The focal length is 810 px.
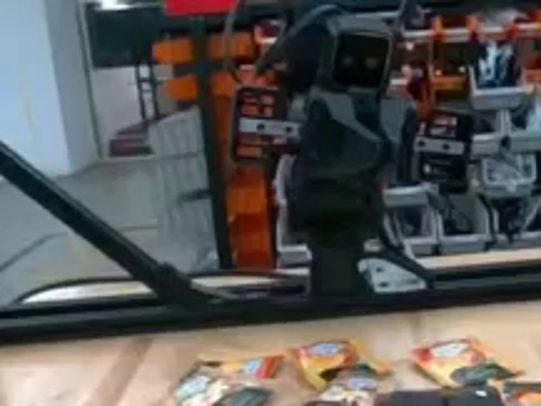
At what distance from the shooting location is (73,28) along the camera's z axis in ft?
17.42

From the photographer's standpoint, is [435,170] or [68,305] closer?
[435,170]

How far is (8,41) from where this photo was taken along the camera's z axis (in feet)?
17.48

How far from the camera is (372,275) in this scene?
0.78 meters

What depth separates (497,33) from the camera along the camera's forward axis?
87.57 inches

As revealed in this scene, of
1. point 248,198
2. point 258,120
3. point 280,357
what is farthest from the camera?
point 248,198

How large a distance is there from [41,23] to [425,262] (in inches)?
191.28

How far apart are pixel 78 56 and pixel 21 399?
16.129 ft

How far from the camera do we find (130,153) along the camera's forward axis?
5.34 meters

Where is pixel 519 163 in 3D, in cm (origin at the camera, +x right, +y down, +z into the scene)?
(72.4, -11.4, 228.2)

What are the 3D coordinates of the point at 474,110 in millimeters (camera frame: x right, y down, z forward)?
(590, -262, 2289)

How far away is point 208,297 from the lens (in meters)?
0.77

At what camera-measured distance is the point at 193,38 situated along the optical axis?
9.440 feet

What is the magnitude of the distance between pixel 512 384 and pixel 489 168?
182.7 cm

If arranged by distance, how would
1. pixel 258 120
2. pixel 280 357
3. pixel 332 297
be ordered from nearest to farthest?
pixel 258 120, pixel 280 357, pixel 332 297

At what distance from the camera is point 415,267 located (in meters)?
0.77

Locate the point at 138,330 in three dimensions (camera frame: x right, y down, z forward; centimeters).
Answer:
(-12.3, 12.2, 77.2)

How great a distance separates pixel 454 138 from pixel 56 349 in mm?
406

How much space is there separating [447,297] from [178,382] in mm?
269

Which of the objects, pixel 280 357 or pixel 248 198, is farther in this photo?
pixel 248 198

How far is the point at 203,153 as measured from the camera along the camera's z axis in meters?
2.85

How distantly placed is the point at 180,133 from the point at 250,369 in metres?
2.38
